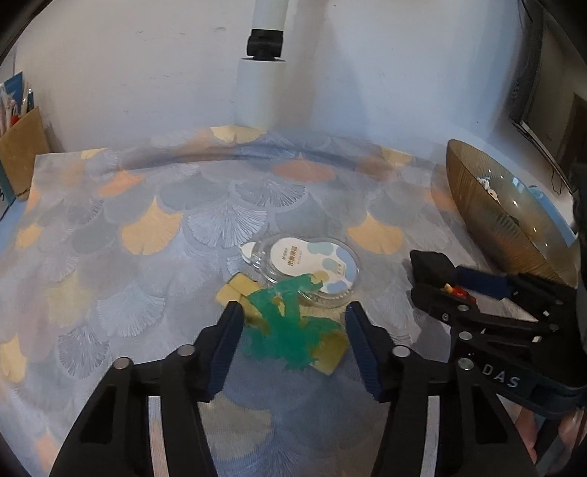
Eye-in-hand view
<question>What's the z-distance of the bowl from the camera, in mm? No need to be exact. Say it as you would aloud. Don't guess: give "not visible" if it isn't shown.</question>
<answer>One hundred sixty-two millimetres</answer>
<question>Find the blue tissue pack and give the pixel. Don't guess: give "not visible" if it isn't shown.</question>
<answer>not visible</answer>
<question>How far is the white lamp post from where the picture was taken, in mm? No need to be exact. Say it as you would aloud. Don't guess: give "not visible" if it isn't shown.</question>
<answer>One hundred fifty-eight millimetres</answer>
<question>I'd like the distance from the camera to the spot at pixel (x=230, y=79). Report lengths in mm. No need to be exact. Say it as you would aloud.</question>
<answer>Two hundred twenty-six millimetres</answer>
